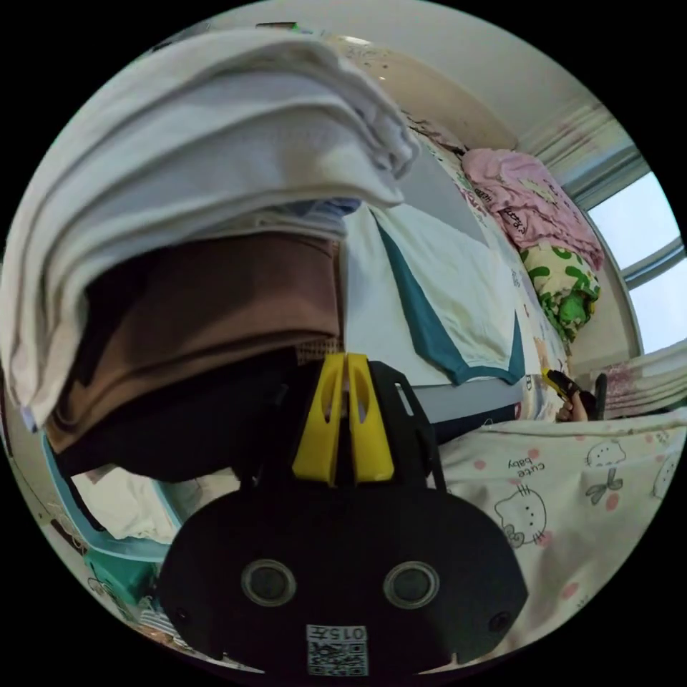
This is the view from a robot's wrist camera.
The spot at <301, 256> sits 14.0 centimetres from the camera.
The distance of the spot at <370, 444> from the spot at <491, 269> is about 70.8 centimetres.
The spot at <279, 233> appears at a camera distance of 12.5 centimetres.
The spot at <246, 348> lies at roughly 11.1 centimetres from the camera.
